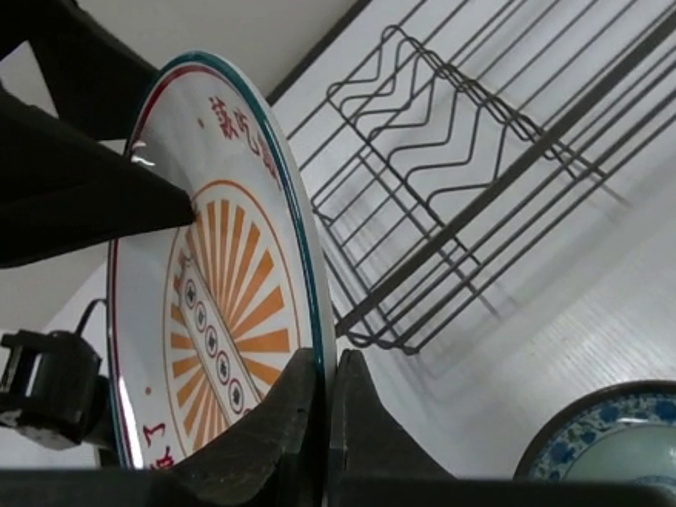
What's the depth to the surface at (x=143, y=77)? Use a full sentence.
The camera sees the surface at (x=143, y=77) at a depth of 292 millimetres.
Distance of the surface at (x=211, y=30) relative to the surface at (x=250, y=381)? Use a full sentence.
A string stretched from the surface at (x=250, y=381) to the surface at (x=211, y=30) would measure 586 millimetres.
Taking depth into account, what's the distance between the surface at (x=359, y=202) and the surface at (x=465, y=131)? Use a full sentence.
The straight-line distance between the surface at (x=359, y=202) and the surface at (x=465, y=131) is 112 millimetres.
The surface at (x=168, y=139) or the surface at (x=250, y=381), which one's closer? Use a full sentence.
When the surface at (x=250, y=381) and the surface at (x=168, y=139) are compared by distance to the camera, the closer is the surface at (x=250, y=381).
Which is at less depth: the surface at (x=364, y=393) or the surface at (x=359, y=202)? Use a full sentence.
Looking at the surface at (x=364, y=393) and the surface at (x=359, y=202), the camera sits closer to the surface at (x=364, y=393).
